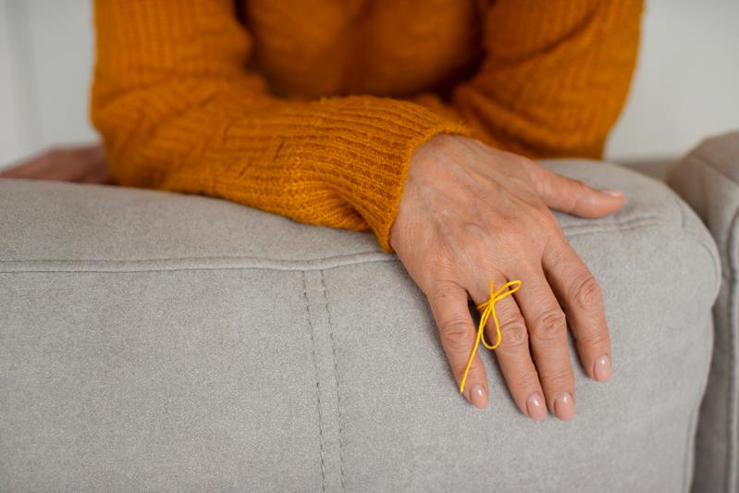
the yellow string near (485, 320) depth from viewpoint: 49.0 centimetres
